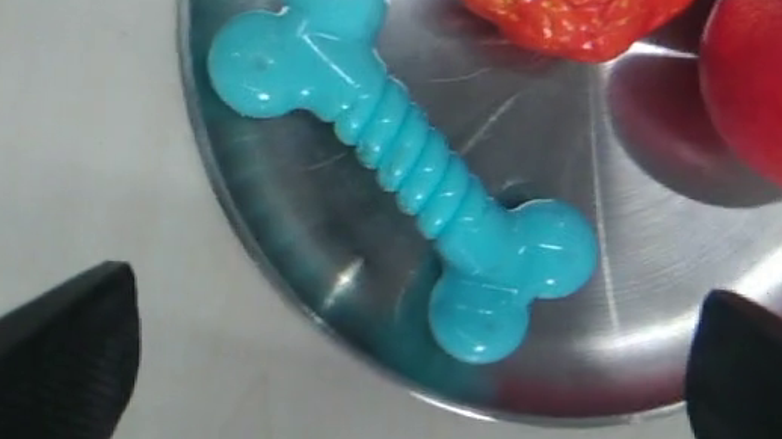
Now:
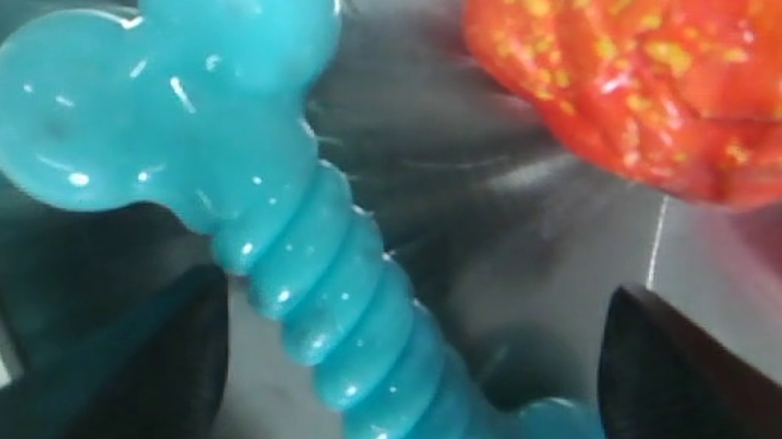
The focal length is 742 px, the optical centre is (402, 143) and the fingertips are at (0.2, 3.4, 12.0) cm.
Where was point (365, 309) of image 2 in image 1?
[421, 150]
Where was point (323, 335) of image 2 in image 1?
[400, 167]
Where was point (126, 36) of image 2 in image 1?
[280, 19]
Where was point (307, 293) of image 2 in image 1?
[388, 145]
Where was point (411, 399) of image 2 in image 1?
[452, 197]
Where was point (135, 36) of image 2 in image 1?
[285, 18]
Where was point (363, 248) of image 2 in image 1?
[416, 117]
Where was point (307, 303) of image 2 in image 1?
[389, 151]
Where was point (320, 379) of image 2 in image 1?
[401, 194]
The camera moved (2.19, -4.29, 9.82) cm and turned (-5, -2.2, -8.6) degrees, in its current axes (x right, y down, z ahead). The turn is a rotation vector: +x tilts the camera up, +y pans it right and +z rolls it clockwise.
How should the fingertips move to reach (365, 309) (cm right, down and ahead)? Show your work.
Same point in image 1: (421, 150)
Lens distortion: small
With the camera's turn undone = (421, 150) rotated by (5, 2.2, 8.6) degrees = (453, 90)
Parallax in y = 90 − 309 = -219 px
Pixels from centre = 90 − 143 = -53 px
Depth = (focal length × move down − pixels from centre × move ahead) / parallax = (742 × (-4.29) − (-53) × 9.82) / (-219) = (-3183.18 − (-520.46)) / (-219) = -2662.72 / (-219) = 12.2 cm
Right of the camera = (x − centre x) × depth / focal length = (365 − 402) × 12.2 / 742 = -0.6 cm
Down from the camera = (y − centre y) × depth / focal length = (309 − 143) × 12.2 / 742 = 2.7 cm
Offset = (right, down, depth) − fingertips = (-0.6, 2.7, 12.2) − (0.2, 3.4, 12.0) = (-0.8, -0.7, 0.2) cm
Between the fingers? yes
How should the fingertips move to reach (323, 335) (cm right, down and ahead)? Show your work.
Same point in image 1: (400, 167)
Lens distortion: small
With the camera's turn undone = (400, 167) rotated by (5, 2.2, 8.6) degrees = (430, 104)
Parallax in y = 104 − 335 = -231 px
Pixels from centre = 104 − 143 = -39 px
Depth = (focal length × move down − pixels from centre × move ahead) / parallax = (742 × (-4.29) − (-39) × 9.82) / (-231) = (-3183.18 − (-382.98)) / (-231) = -2800.2 / (-231) = 12.1 cm
Right of the camera = (x − centre x) × depth / focal length = (323 − 402) × 12.1 / 742 = -1.3 cm
Down from the camera = (y − centre y) × depth / focal length = (335 − 143) × 12.1 / 742 = 3.1 cm
Offset = (right, down, depth) − fingertips = (-1.3, 3.1, 12.1) − (0.2, 3.4, 12.0) = (-1.5, -0.3, 0.1) cm
Between the fingers? yes
